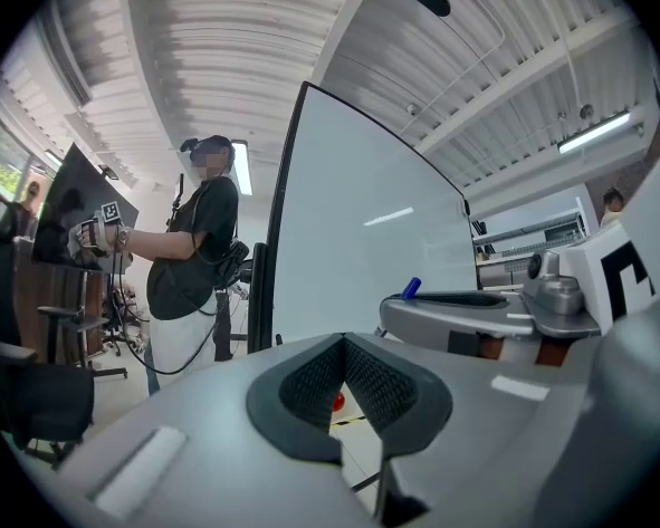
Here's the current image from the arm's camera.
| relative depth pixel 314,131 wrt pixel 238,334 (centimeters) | -260 |
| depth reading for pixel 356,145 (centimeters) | 45 |
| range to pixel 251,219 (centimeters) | 311 |
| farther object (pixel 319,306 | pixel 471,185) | pixel 471,185 |
